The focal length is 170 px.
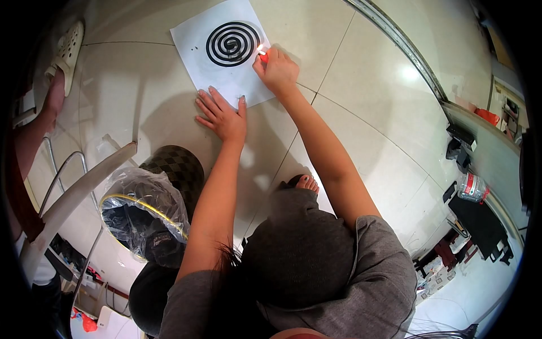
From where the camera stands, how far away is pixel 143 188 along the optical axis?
0.238 metres

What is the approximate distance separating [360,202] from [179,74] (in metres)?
0.485

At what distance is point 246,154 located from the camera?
492 millimetres

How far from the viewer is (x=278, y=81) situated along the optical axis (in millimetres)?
334

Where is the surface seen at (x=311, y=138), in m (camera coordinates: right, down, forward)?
(0.087, -0.073, 0.338)

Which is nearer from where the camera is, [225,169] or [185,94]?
[225,169]

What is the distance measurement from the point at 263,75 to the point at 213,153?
0.259 metres

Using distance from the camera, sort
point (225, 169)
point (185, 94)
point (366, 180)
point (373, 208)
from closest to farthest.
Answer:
point (373, 208)
point (225, 169)
point (185, 94)
point (366, 180)

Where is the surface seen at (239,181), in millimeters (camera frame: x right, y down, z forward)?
(-91, 24, 553)

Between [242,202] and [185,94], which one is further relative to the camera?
[242,202]

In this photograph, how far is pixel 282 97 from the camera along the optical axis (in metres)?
0.354

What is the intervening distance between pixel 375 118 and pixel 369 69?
0.524 feet

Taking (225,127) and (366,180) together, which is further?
(366,180)

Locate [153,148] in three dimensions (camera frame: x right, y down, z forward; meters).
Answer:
(-0.349, -0.078, 0.439)

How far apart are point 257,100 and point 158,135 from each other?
0.300 metres

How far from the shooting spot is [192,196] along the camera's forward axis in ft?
1.194

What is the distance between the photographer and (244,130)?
41.2cm

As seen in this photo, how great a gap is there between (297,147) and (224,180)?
25.5cm

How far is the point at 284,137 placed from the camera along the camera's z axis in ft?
1.529

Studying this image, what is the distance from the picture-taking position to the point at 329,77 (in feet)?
1.247

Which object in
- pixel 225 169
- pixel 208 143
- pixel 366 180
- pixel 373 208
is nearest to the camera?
pixel 373 208

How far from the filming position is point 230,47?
295 mm

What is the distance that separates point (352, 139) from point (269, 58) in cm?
34.1
